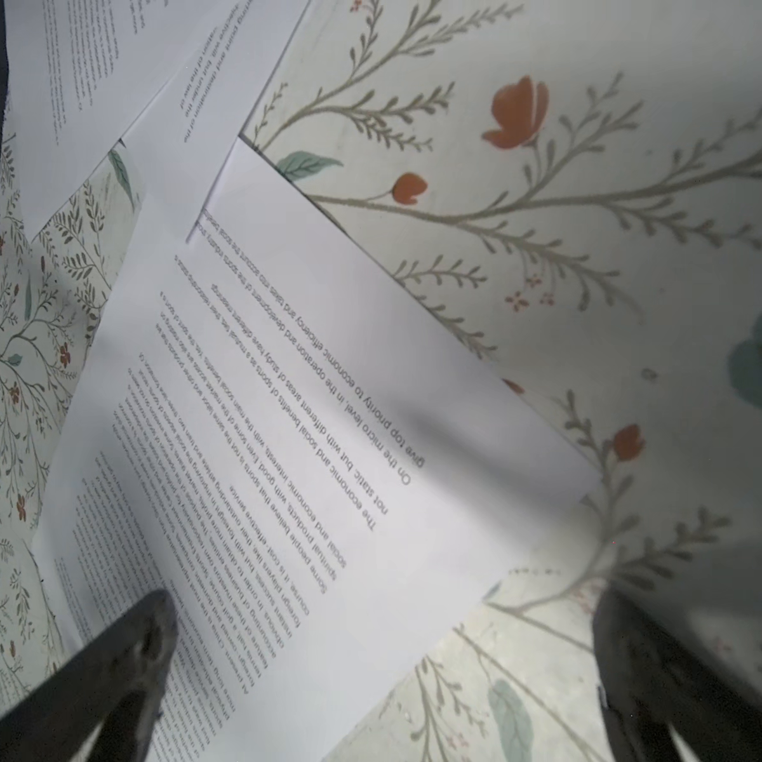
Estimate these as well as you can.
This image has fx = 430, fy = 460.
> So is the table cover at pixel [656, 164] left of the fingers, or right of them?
Right.
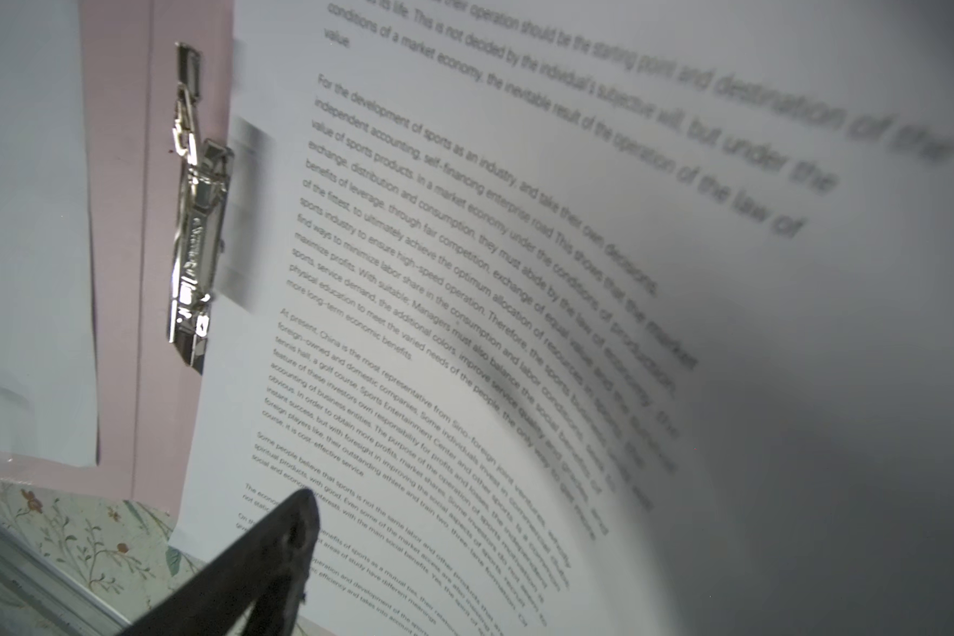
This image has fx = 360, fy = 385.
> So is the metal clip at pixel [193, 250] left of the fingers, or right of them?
Left.
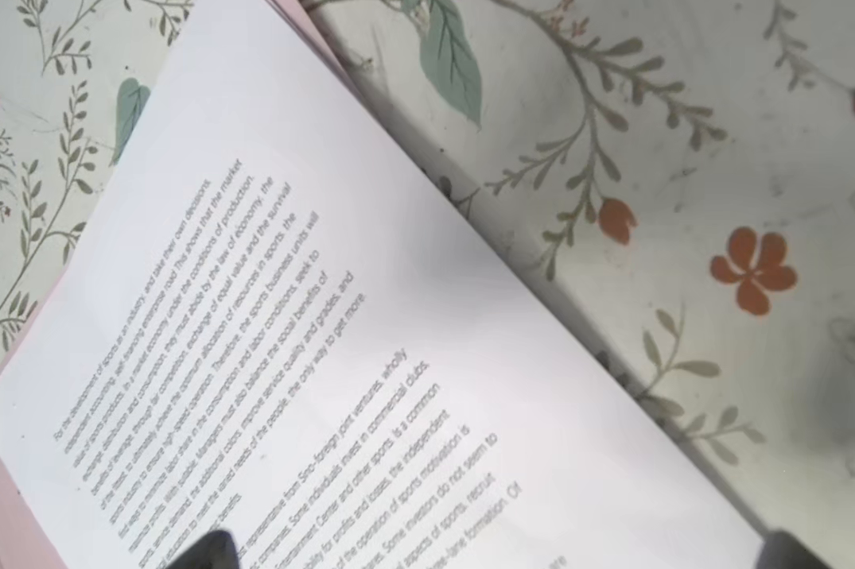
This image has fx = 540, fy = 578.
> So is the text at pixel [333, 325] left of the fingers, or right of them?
Left.
